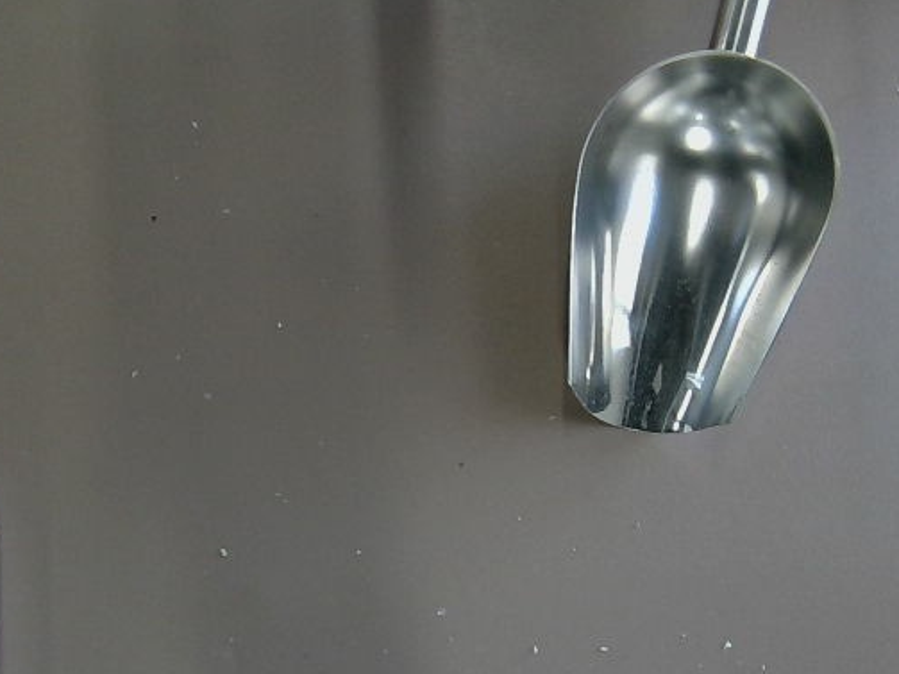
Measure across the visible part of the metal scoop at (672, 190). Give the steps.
True span ≈ 9.5 cm
Edge pixels: (580, 175), (826, 216)
Span in the image = √((826 - 580)² + (216 - 175)²) = 249 px
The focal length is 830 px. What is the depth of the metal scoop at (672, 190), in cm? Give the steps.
Distance from the camera = focal length × true span / span in the image = 830 × 9.5 / 249 = 31.7 cm
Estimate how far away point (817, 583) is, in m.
0.35
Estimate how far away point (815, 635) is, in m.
0.35
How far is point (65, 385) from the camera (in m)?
0.35
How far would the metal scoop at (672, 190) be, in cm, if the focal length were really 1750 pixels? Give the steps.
Distance from the camera = focal length × true span / span in the image = 1750 × 9.5 / 249 = 66.8 cm
